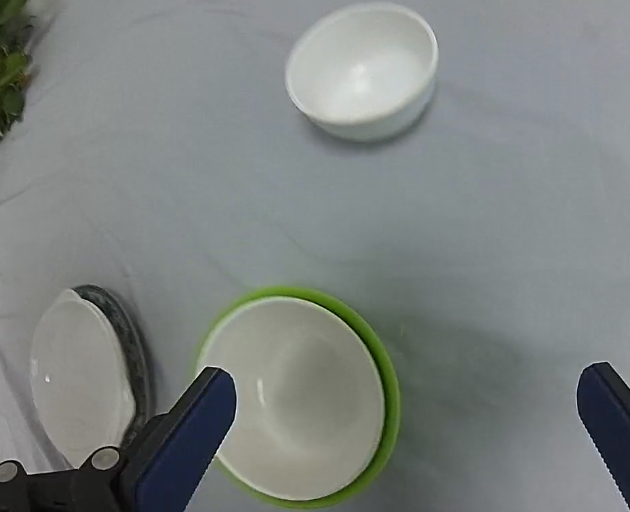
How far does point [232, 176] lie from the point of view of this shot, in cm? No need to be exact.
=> Along the camera's viewing axis, point [232, 176] is 38 cm out.
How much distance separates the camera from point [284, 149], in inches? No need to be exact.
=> Point [284, 149] sits 14 in from the camera.
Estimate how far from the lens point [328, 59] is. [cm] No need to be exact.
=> Looking through the camera, point [328, 59] is about 36 cm away.
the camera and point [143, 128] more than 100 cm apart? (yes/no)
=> no
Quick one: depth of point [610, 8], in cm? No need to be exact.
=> The range from the camera to point [610, 8] is 26 cm.
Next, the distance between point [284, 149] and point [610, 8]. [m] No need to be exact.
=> The straight-line distance between point [284, 149] and point [610, 8] is 0.34 m.
